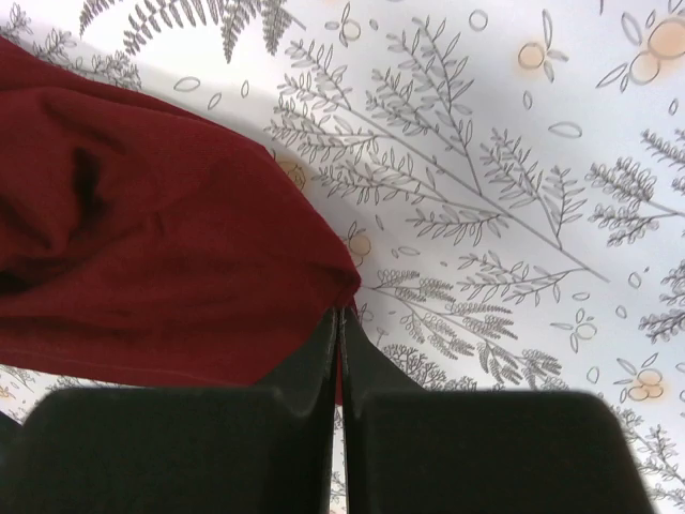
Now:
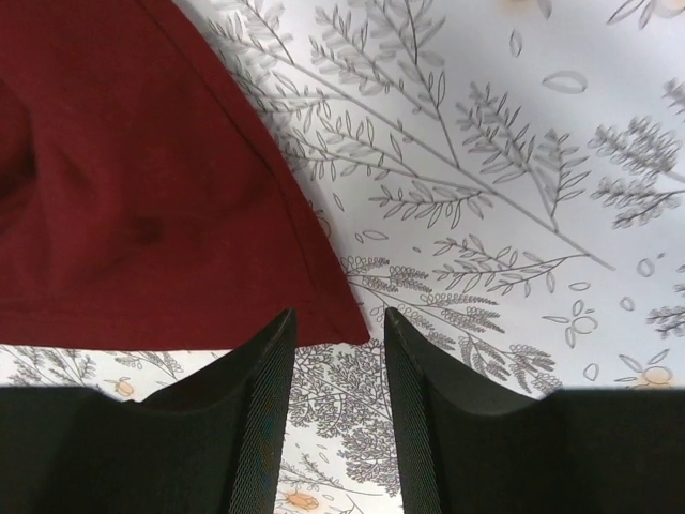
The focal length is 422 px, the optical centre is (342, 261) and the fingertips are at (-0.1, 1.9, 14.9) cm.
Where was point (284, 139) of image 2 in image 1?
[337, 169]
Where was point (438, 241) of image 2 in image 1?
[462, 256]
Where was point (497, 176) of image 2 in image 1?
[512, 202]
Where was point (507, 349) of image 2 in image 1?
[520, 354]
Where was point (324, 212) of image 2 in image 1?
[367, 231]
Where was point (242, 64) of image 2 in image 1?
[308, 109]
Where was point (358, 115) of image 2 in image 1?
[400, 151]
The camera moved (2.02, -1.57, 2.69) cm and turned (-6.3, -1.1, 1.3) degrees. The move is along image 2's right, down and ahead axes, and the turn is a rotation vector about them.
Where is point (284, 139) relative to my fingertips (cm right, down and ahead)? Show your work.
Same point in image 1: (337, 169)
Lens distortion: small
Corrected for the turn = (337, 169) rotated by (6.3, 1.1, -1.3) degrees = (342, 119)
Parallax in x = 342 − 284 = 58 px
Pixels from centre = 342 − 342 = 0 px
Depth = (focal length × move right − pixels from centre × move ahead) / parallax = (422 × 2.02 − 0 × 2.69) / 58 = (852.44 − 0) / 58 = 852.44 / 58 = 14.7 cm
Right of the camera = (x − centre x) × depth / focal length = (284 − 342) × 14.7 / 422 = -2.0 cm
Down from the camera = (y − centre y) × depth / focal length = (139 − 261) × 14.7 / 422 = -4.2 cm
Offset = (right, down, depth) − fingertips = (-2.0, -4.2, 14.7) − (-0.1, 1.9, 14.9) = (-1.9, -6.1, -0.2) cm
Would the fingertips close on that exact spot? no
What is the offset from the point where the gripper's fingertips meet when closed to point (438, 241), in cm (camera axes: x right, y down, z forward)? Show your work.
Same point in image 1: (462, 256)
Lens distortion: small
Corrected for the turn = (462, 256) rotated by (6.3, 1.1, -1.3) degrees = (471, 206)
Parallax in y = 206 − 241 = -35 px
Pixels from centre = 206 − 261 = -55 px
Depth = (focal length × move down − pixels from centre × move ahead) / parallax = (422 × (-1.57) − (-55) × 2.69) / (-35) = (-662.54 − (-147.95)) / (-35) = -514.59 / (-35) = 14.7 cm
Right of the camera = (x − centre x) × depth / focal length = (438 − 342) × 14.7 / 422 = 3.3 cm
Down from the camera = (y − centre y) × depth / focal length = (241 − 261) × 14.7 / 422 = -0.7 cm
Offset = (right, down, depth) − fingertips = (3.3, -0.7, 14.7) − (-0.1, 1.9, 14.9) = (3.4, -2.6, -0.2) cm
Would the fingertips close on that exact spot? no
